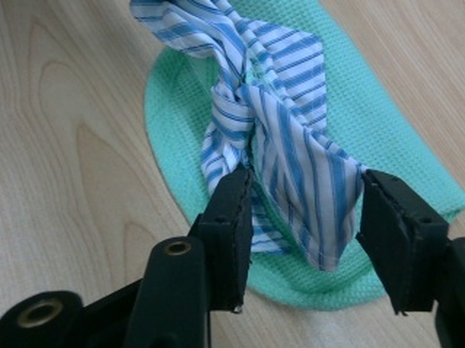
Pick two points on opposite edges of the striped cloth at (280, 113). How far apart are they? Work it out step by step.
True size: about 6.5 cm
Endpoints: (202, 148), (325, 95)
Size in the image = sqrt((325 - 202)^2 + (148 - 95)^2) = 134 px
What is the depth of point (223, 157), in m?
0.131
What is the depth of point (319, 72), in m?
0.159
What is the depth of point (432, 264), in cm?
7.1
